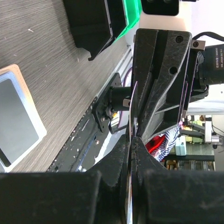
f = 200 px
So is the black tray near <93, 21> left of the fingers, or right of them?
Left.
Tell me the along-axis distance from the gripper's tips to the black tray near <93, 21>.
Approximately 263 mm.
